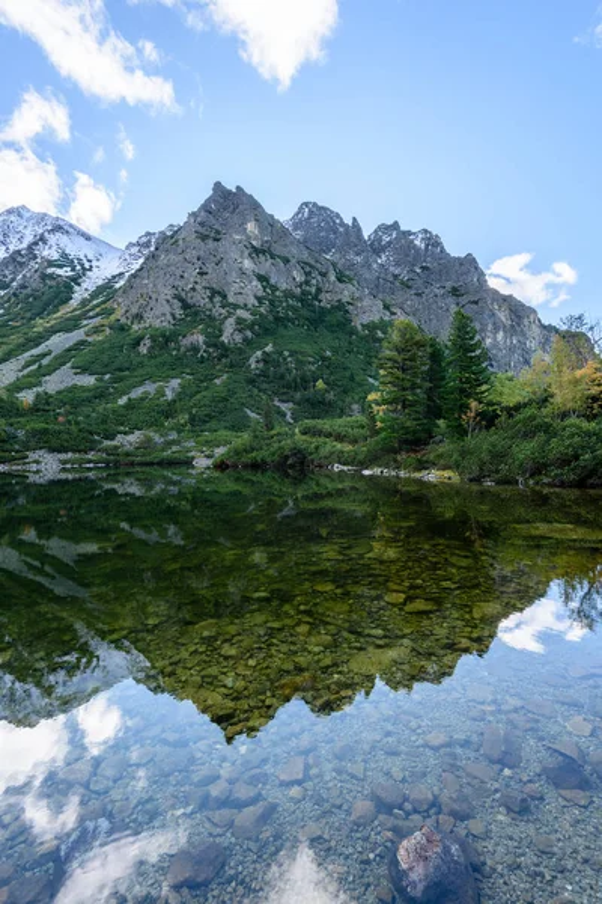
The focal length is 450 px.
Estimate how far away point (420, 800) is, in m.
3.682
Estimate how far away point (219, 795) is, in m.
3.892
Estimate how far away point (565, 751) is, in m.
4.242
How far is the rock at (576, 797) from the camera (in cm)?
364.5
